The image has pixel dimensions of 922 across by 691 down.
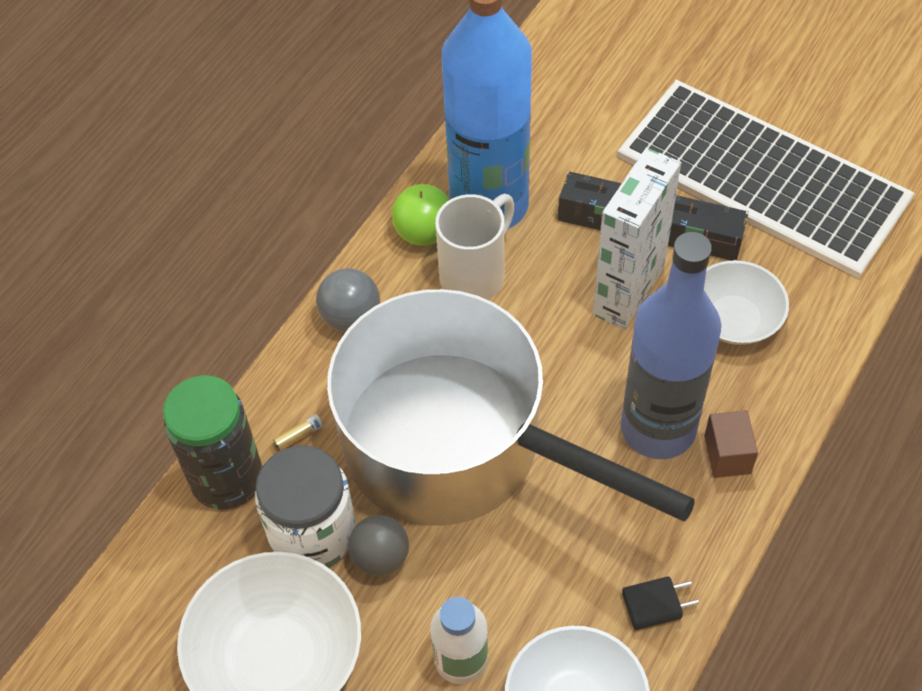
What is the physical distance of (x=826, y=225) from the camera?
4.896 feet

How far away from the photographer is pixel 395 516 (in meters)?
1.339

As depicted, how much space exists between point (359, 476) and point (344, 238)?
4.260ft

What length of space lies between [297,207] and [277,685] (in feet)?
4.868

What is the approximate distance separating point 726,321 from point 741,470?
17.7 cm

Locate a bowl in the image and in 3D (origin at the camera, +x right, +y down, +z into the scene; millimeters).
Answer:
(270,628), at (-176, 261, 1280)

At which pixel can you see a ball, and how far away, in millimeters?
(378, 545), 1267 millimeters

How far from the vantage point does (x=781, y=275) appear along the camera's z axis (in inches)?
58.25

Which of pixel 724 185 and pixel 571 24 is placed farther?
pixel 571 24

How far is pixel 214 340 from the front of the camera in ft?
8.070

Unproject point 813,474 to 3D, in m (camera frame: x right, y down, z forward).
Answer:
(0.581, 0.213, 2.285)

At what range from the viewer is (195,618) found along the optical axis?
4.110 ft

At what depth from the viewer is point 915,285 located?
8.136ft

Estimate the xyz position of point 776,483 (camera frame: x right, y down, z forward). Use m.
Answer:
(0.307, 0.134, 1.349)

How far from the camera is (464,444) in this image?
1.377 metres

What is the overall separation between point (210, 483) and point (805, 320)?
2.074 feet

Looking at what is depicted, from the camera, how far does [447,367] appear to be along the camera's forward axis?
1.425 metres

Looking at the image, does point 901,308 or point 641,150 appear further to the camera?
point 901,308

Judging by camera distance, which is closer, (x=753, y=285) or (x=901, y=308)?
(x=753, y=285)
